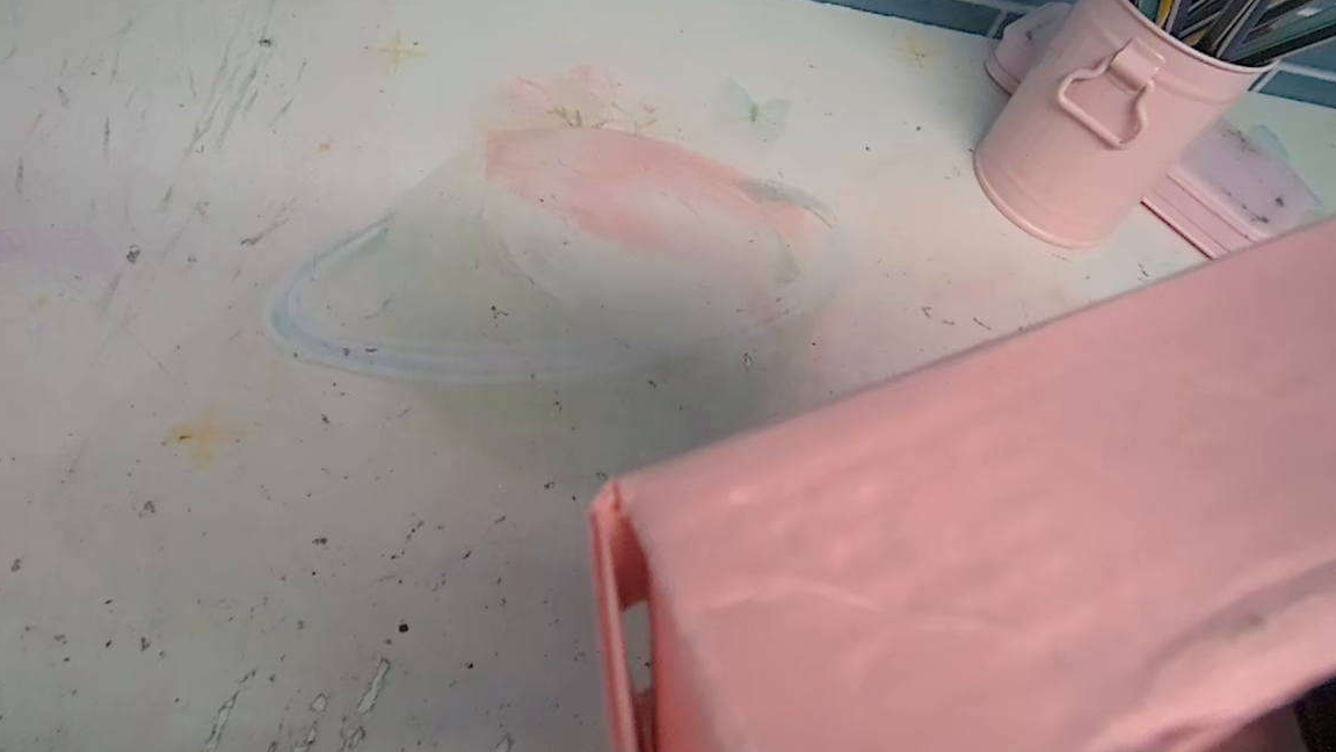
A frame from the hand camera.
Looking at the picture, what's the actual width of the pencil cup at pixel x=1122, y=96?
=> approximately 86 mm
Looking at this photo, what's the depth of the pencil cup at pixel x=1122, y=96?
=> approximately 383 mm
